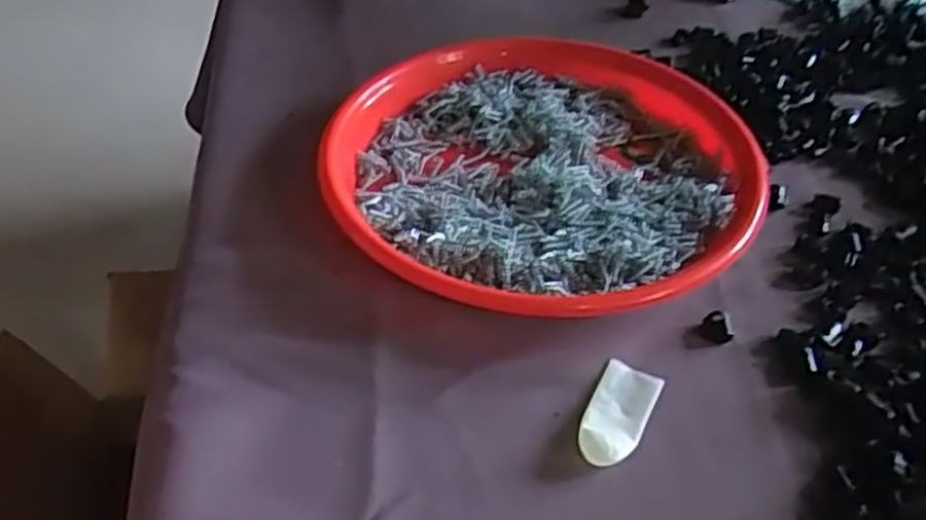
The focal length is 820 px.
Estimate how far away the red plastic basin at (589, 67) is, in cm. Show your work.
Opposite edges: (318, 176), (768, 176)
True size ≈ 25.4 cm
Apparent size = 768 - 318 = 450 px
Distance from the camera = focal length * true size / apparent size = 820 * 25.4 / 450 = 46.3 cm
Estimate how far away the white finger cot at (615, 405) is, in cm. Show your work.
Opposite edges: (636, 369), (593, 465)
True size ≈ 4.6 cm
Apparent size = sqrt((636 - 593)^2 + (465 - 369)^2) = 105 px
Distance from the camera = focal length * true size / apparent size = 820 * 4.6 / 105 = 35.9 cm
